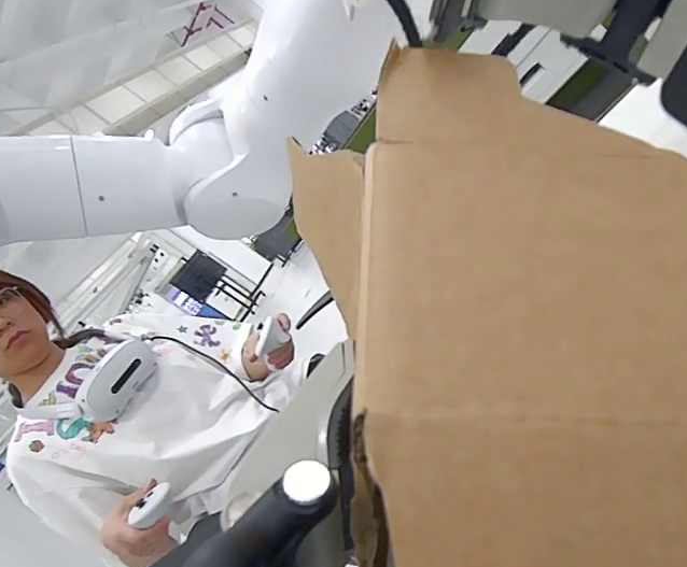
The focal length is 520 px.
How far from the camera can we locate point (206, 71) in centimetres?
621.5

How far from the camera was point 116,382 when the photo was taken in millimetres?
870

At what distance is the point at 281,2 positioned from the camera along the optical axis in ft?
1.145

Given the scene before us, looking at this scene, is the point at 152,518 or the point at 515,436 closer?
the point at 515,436

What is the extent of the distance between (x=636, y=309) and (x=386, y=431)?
48 millimetres

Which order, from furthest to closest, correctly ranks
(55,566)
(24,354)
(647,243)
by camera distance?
(24,354)
(55,566)
(647,243)

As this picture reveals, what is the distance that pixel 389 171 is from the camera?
11.3 cm

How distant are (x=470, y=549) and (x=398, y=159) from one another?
0.274ft

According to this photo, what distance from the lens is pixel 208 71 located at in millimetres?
6225

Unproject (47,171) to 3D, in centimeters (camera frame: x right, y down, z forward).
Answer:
(-24.2, -9.3, 45.2)

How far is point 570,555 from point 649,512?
1.3 centimetres

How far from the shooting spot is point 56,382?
89.2cm

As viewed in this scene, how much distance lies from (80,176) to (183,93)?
20.273 feet

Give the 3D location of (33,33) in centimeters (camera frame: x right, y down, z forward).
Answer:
(-290.6, -236.1, 520.2)

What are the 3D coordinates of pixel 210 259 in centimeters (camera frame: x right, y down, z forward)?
(-123.2, -23.9, 503.6)

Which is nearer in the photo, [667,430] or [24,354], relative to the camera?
[667,430]

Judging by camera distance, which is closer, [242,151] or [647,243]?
[647,243]

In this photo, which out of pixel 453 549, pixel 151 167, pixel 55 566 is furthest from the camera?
pixel 151 167

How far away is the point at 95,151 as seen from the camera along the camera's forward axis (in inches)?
18.37

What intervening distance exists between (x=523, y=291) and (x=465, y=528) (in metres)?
0.042

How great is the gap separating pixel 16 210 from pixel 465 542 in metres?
0.496

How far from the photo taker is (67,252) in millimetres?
5134

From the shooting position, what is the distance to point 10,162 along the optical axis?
443mm
